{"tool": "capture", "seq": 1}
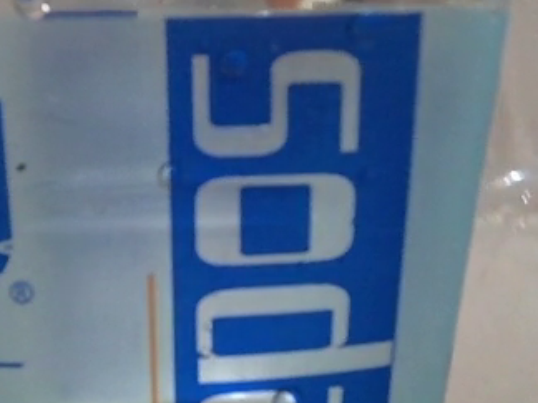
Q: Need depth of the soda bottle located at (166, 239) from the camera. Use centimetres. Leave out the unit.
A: 4.5
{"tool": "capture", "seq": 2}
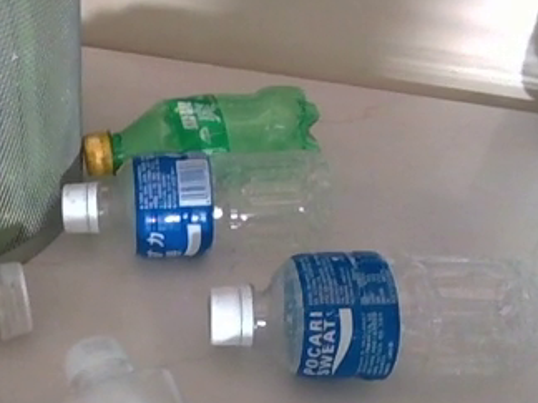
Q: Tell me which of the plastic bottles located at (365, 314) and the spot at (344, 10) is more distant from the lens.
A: spot at (344, 10)
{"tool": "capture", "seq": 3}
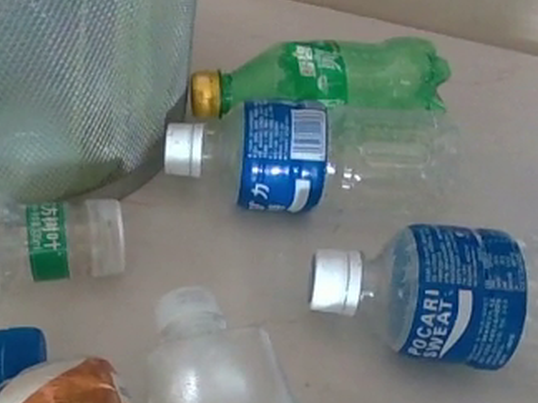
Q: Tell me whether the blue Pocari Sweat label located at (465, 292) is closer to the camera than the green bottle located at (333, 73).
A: yep
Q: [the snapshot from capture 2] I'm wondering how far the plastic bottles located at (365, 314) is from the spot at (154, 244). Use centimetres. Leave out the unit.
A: 12.9
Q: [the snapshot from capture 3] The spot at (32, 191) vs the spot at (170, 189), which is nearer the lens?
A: spot at (32, 191)
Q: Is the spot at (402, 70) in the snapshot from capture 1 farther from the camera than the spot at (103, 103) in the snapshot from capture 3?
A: nope
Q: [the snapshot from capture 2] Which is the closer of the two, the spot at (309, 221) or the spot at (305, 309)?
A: spot at (305, 309)
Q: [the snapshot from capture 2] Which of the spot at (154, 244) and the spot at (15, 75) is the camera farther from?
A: spot at (154, 244)
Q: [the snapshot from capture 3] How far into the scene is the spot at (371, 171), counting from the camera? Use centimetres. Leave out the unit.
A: 36.6
